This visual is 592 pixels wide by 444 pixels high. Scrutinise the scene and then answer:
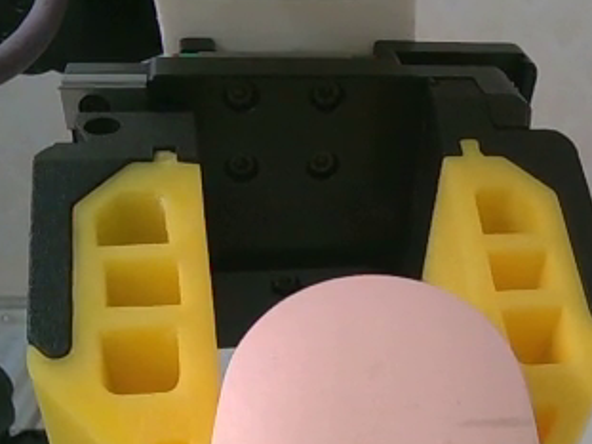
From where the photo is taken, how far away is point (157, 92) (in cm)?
14.6

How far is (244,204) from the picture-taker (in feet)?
0.515

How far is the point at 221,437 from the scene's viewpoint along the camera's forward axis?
0.088m

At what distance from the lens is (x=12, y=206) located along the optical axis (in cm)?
77.0

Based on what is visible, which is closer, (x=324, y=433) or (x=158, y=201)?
(x=324, y=433)

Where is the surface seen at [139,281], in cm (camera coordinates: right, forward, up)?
(-2.4, 11.6, -0.9)

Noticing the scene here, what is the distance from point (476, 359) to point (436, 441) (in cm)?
1.2

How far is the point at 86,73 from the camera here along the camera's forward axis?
0.156 meters

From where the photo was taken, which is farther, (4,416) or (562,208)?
(4,416)

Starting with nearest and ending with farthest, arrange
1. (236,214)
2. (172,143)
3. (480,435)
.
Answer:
(480,435), (172,143), (236,214)

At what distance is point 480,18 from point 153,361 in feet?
1.958

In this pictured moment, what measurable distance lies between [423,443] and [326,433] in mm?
11

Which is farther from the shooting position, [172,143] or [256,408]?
[172,143]

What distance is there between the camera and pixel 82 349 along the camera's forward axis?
10.6 centimetres

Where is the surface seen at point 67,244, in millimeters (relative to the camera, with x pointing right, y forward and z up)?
(-34, 117, -4)

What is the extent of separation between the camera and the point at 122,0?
20.0 cm

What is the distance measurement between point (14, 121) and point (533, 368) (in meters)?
0.695

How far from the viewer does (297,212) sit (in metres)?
0.159

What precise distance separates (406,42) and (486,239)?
0.058m

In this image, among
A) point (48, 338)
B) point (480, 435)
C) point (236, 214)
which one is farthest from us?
point (236, 214)

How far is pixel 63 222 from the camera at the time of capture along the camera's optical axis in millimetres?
120

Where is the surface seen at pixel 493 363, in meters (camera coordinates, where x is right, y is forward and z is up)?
(0.025, 0.091, -0.018)
